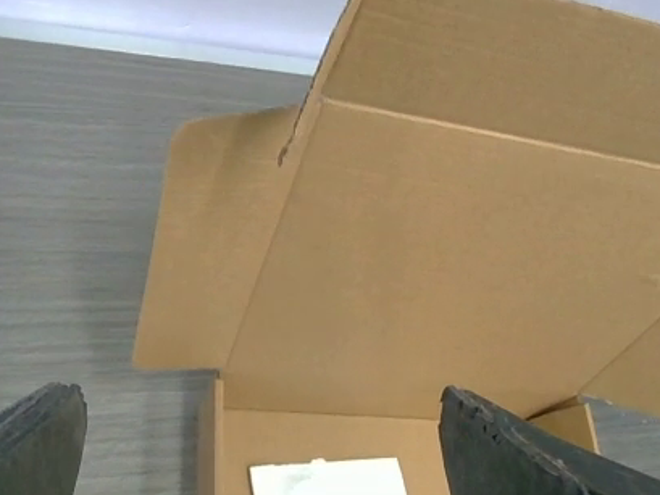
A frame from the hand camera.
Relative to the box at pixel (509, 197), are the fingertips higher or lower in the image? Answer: Lower.
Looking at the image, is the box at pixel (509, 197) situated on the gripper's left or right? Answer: Right.
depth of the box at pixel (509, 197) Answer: 27.9 cm.
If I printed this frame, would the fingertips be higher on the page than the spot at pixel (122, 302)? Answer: No.
